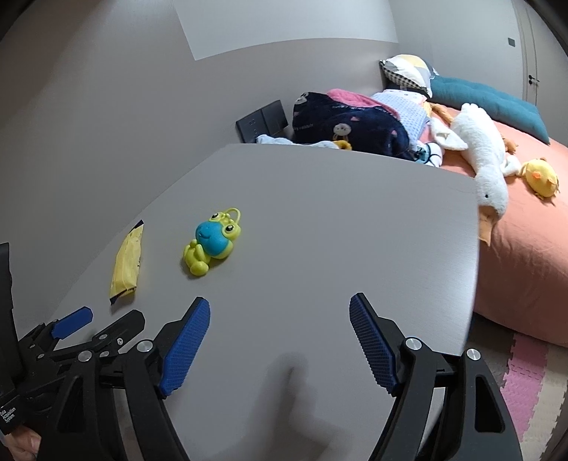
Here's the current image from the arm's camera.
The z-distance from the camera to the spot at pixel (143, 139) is 13.3 inches.
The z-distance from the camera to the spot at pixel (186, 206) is 13.3 inches.
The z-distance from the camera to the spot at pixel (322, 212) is 9.8 inches.
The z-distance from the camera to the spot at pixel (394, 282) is 6.6 inches.
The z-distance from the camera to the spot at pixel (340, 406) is 4.4 inches.
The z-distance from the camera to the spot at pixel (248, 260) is 8.8 inches.
